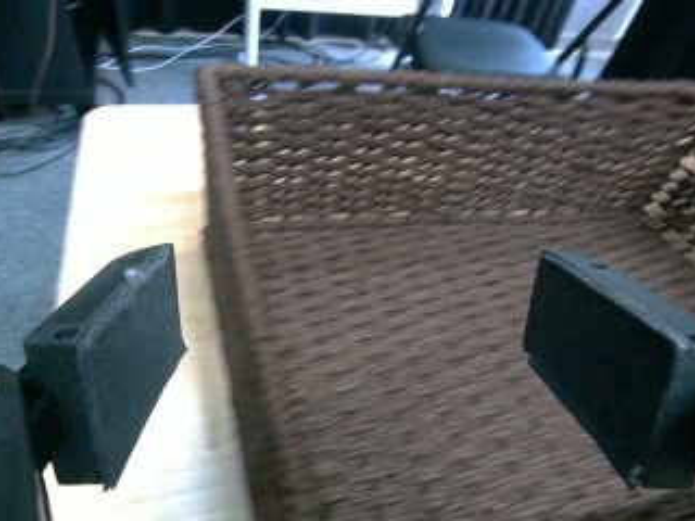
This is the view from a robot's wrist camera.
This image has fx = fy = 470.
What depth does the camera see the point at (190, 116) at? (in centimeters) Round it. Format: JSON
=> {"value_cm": 43}
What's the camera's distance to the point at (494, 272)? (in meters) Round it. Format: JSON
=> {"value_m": 0.35}
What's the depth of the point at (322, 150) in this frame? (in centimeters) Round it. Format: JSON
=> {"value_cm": 29}
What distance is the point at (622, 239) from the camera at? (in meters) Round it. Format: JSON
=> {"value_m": 0.40}
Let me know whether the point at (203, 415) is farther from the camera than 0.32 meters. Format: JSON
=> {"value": false}
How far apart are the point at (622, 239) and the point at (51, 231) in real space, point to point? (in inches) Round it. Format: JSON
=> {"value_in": 46}
